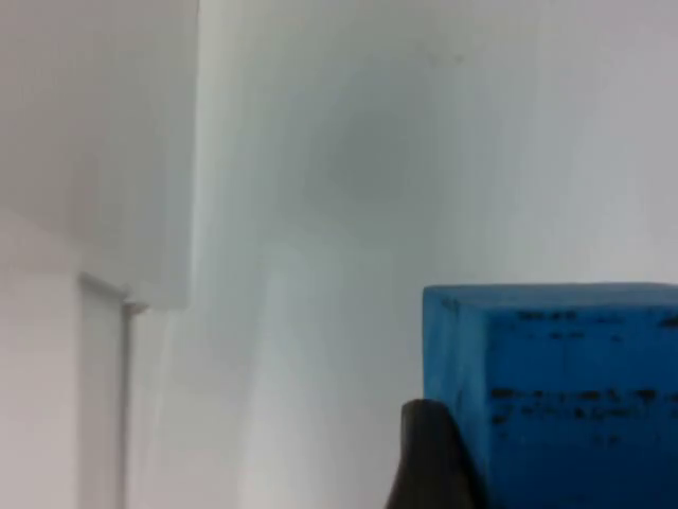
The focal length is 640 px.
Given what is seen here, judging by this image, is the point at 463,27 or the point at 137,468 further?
the point at 463,27

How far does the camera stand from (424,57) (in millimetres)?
345

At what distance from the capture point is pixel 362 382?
31.7cm

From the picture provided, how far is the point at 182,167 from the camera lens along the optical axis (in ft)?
1.076

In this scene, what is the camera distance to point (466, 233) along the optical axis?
331 millimetres

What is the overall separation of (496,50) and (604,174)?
87mm

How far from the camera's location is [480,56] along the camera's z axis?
0.347 metres

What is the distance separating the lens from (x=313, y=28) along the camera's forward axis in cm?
34.5

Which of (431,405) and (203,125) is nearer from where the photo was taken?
(431,405)

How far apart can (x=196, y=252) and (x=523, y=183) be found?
0.564 feet

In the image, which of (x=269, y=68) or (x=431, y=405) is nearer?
(x=431, y=405)

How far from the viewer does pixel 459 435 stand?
0.103 meters

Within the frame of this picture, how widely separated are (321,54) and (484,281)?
0.147 m

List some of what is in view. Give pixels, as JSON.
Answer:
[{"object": "blue block", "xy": [551, 387]}]

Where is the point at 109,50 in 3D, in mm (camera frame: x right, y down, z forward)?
(-118, -116, 338)

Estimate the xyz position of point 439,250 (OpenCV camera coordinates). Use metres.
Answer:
(0.052, -0.011, 0.329)

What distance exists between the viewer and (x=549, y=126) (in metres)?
0.342

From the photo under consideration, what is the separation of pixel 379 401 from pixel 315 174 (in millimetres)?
120
